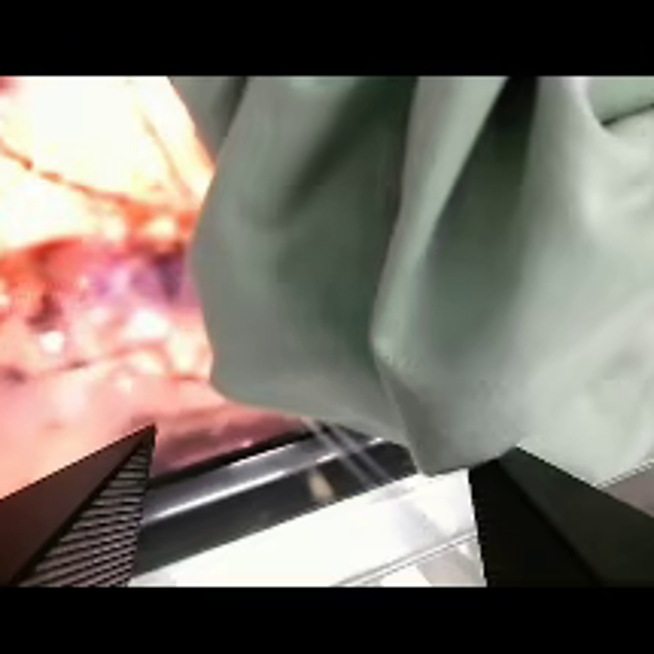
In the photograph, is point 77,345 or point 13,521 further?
point 77,345

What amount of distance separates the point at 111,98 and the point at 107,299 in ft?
0.203

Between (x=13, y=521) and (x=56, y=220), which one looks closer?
(x=13, y=521)

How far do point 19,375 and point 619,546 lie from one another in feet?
0.641

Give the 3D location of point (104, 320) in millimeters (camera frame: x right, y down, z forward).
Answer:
(-72, -2, 234)

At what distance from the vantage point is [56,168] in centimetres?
21.8

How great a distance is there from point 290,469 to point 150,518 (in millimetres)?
54

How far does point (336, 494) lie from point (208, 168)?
132mm

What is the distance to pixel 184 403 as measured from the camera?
0.826ft

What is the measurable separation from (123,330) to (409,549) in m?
0.150

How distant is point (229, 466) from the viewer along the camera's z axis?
0.263 m

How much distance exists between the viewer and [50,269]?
0.224m

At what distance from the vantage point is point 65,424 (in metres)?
0.236

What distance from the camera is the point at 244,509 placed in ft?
0.879

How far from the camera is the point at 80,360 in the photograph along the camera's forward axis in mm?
234

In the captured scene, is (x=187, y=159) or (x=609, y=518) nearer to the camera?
(x=609, y=518)

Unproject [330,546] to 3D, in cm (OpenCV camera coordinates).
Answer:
(0.1, 8.6, 28.6)

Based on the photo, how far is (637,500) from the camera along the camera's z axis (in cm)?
35.0

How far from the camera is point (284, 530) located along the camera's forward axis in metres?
0.276

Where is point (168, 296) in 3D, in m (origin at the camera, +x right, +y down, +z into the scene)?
(-0.052, -0.010, 0.241)
